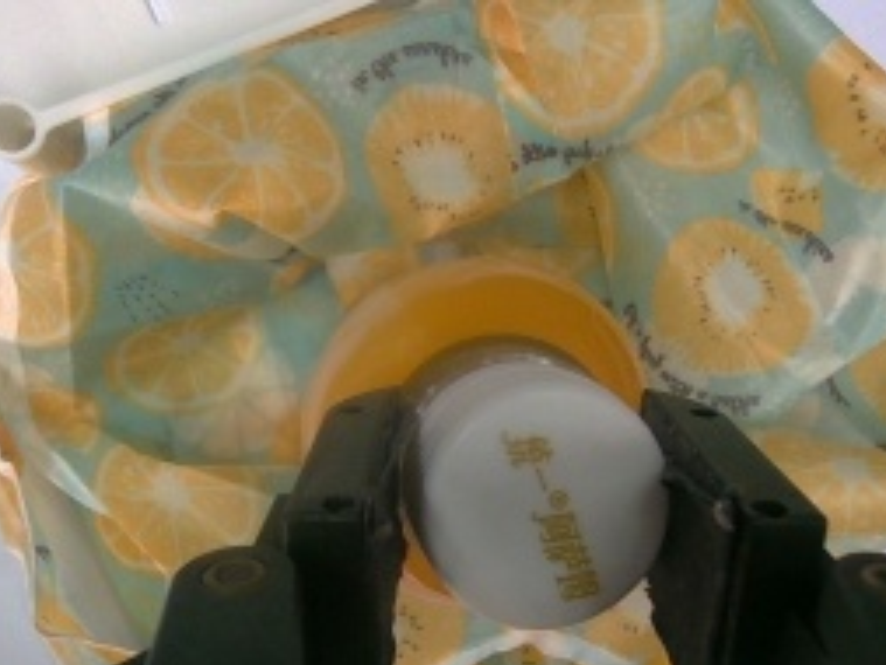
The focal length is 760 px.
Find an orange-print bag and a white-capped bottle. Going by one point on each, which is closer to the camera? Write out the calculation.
Orange-print bag: pixel (754, 264), depth ≈ 22.0 cm
White-capped bottle: pixel (541, 509), depth ≈ 9.0 cm
Compare the depths: 9.0 < 22.0
Closer: white-capped bottle
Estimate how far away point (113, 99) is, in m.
0.203
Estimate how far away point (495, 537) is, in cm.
9.0
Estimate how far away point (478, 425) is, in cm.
8.9
